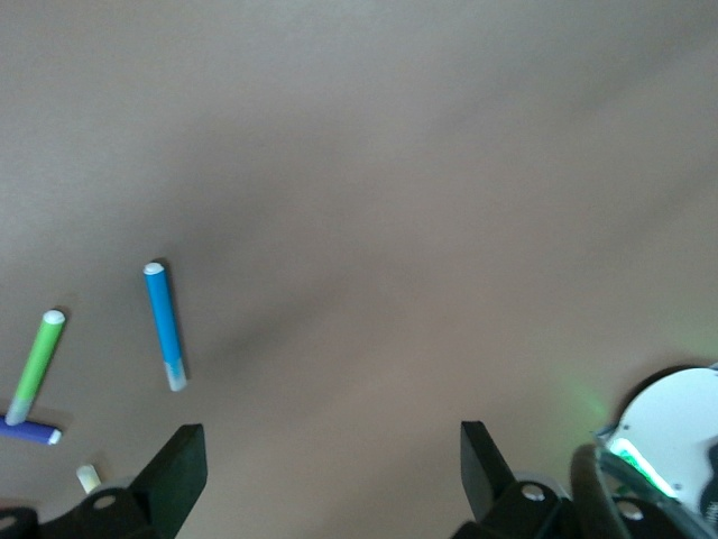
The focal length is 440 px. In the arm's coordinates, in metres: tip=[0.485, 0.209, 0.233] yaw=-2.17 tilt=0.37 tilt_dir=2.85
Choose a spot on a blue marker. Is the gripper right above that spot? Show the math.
Blue marker: pixel (155, 275)
Going straight down, the gripper lands at: (314, 218)
Offset right in the image: about -0.135 m
Offset up in the image: about -0.036 m
Image right, in the arm's axes = (cos(yaw), sin(yaw)) = (cos(-2.17), sin(-2.17)) = (-0.564, -0.826)
Image up, in the arm's axes = (-sin(yaw), cos(yaw)) = (0.826, -0.564)
Move = offset right * image right + offset up * image up = -0.135 * (-0.564, -0.826) + (-0.036) * (0.826, -0.564) = (0.046, 0.132) m
New position = tip + move = (0.485, 0.209) + (0.046, 0.132) = (0.531, 0.341) m
Distance to move = sqrt(0.046^2 + 0.132^2) = 0.140 m
Lined up (within 0.02 m)? 0.140 >= 0.02, so no
